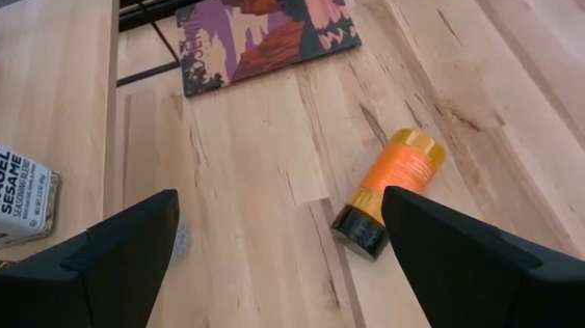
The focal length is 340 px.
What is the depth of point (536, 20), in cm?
35.6
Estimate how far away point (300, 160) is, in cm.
34.5
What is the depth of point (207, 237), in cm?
33.1
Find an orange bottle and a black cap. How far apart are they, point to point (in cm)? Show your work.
Orange bottle: pixel (410, 160), depth: about 27.4 cm
Black cap: pixel (357, 229), depth: about 26.0 cm
Gap across the image: about 7.1 cm
Depth gap = 27.4 - 26.0 = 1.4 cm
Total distance = sqrt(gap across the image^2 + depth gap^2) = sqrt(7.1^2 + 1.4^2) = 7.2 cm
